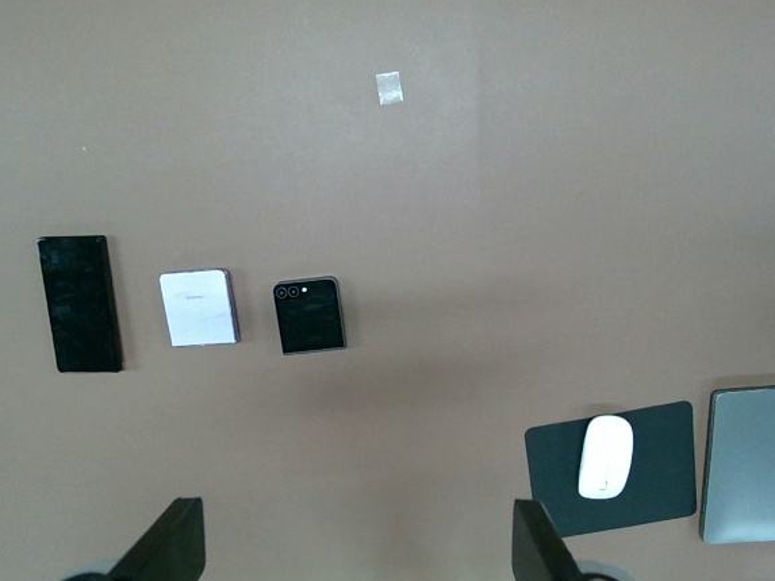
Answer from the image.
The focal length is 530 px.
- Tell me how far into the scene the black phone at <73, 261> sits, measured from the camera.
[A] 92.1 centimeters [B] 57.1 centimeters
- B
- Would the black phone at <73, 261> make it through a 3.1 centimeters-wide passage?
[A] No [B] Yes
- A
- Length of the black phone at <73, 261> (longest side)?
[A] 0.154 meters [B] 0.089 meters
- A
